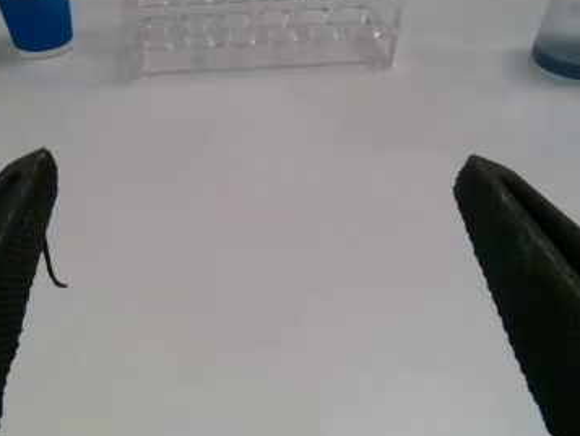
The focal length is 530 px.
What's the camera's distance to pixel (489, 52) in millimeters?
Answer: 513
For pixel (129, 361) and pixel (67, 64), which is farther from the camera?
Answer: pixel (67, 64)
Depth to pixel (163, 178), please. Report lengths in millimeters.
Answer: 354
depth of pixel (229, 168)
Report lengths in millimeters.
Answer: 366
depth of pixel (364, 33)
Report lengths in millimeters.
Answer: 472
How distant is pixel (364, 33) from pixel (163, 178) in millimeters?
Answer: 236
